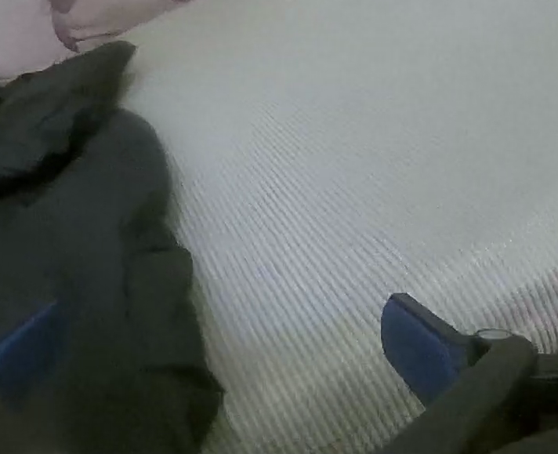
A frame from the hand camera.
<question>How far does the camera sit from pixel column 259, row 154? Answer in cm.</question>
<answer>31.7 cm</answer>
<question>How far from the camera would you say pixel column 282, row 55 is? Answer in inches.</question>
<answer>16.6 in</answer>
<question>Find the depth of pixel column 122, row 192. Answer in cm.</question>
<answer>29.1 cm</answer>
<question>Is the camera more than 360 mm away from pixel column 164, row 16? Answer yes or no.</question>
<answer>yes</answer>
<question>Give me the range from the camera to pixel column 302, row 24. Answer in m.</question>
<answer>0.462 m</answer>
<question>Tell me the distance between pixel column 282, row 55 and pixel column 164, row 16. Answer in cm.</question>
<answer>30.0 cm</answer>
